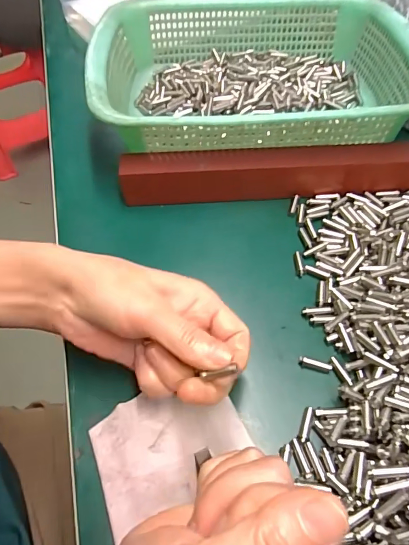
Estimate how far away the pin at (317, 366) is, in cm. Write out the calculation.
Endpoints: (298, 360), (332, 369)
Actual span ~ 2.3 cm
Apparent span = sqrt((332 - 298)**2 + (369 - 360)**2) = 35 px
Focal length ~ 410 px
Distance from the camera = focal length * actual span / apparent span = 410 * 2.3 / 35 = 26.9 cm
